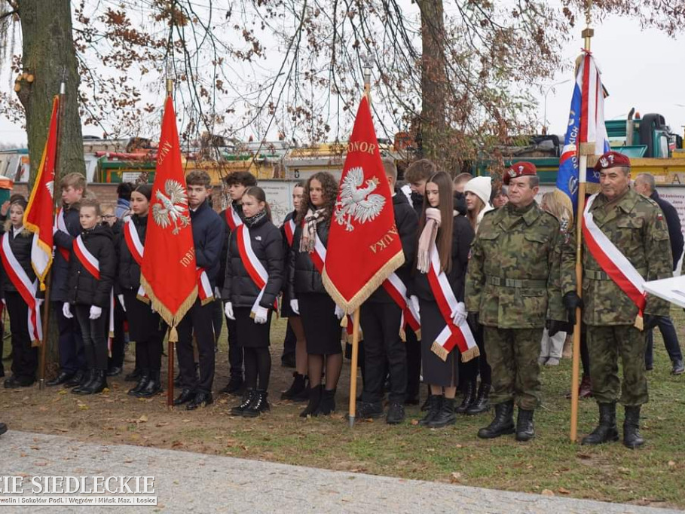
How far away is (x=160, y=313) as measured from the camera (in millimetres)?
8275

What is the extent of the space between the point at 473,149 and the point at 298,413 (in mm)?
4488

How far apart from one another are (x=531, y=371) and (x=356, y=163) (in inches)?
89.4

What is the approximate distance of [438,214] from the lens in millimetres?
7355

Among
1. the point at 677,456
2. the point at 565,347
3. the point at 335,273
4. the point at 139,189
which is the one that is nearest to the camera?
the point at 677,456

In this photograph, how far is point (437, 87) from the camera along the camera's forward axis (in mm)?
10919

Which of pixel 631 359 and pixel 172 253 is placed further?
pixel 172 253

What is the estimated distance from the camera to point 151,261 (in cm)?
834

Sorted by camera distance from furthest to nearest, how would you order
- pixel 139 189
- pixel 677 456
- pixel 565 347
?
pixel 565 347 → pixel 139 189 → pixel 677 456

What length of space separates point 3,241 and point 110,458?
4.02 meters

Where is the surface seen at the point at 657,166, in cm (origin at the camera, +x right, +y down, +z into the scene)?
(547, -156, 1547)

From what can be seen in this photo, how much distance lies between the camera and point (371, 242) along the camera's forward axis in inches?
295

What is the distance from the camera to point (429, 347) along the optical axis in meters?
7.50

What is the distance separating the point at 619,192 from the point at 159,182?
13.7ft

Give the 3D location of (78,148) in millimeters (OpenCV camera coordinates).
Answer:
(-3111, -1275, 10488)

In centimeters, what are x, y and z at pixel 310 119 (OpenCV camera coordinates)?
(-41, -173, 1120)

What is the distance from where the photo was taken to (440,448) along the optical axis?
669 cm

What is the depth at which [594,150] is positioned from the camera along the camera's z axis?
22.8 ft

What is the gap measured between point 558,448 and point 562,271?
4.31 ft

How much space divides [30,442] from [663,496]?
463 cm

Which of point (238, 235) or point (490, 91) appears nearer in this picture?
point (238, 235)

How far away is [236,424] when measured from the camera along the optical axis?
7657mm

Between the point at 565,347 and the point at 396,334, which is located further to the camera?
the point at 565,347
